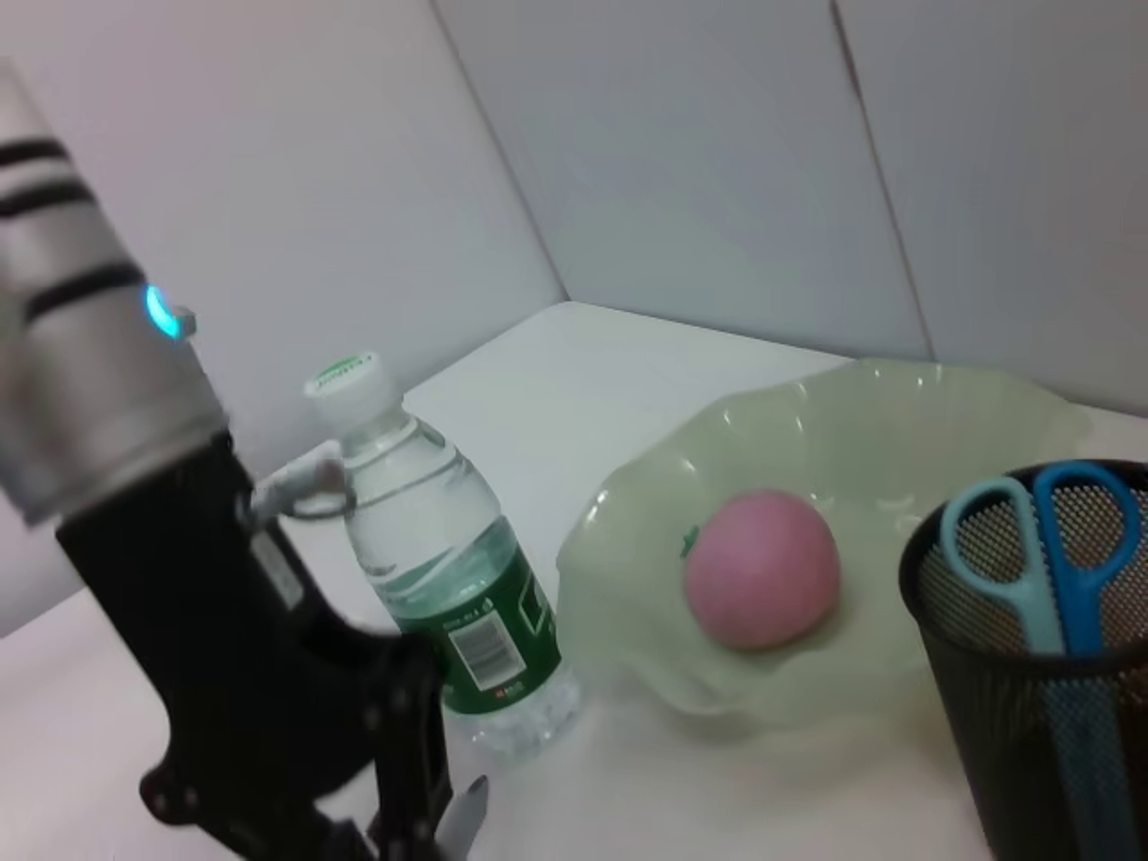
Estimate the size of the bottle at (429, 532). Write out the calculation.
True size ~ 18.0 cm
Endpoints: (343, 360), (536, 747)
Apparent size = sqrt((536 - 343)**2 + (747 - 360)**2) = 432 px
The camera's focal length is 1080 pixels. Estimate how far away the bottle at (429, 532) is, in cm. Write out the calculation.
Depth = focal length * true size / apparent size = 1080 * 18.0 / 432 = 45.0 cm
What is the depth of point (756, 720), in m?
0.425
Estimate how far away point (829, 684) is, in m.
0.362
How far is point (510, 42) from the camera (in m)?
0.769
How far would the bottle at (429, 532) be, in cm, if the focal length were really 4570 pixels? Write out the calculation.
Depth = focal length * true size / apparent size = 4570 * 18.0 / 432 = 190.4 cm
